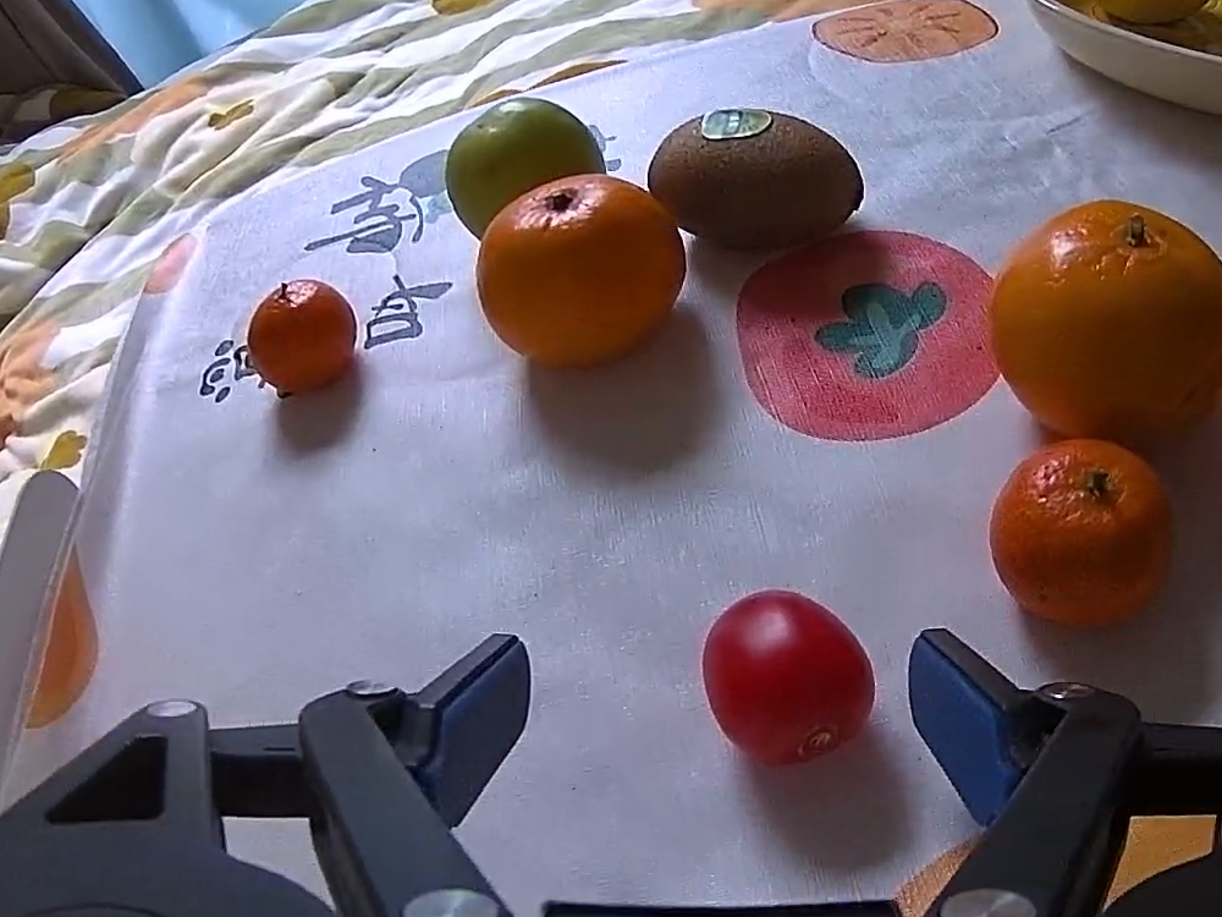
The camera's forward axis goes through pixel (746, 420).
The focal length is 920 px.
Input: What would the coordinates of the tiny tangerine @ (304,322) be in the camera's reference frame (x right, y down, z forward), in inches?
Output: (-5.0, -1.5, 10.2)
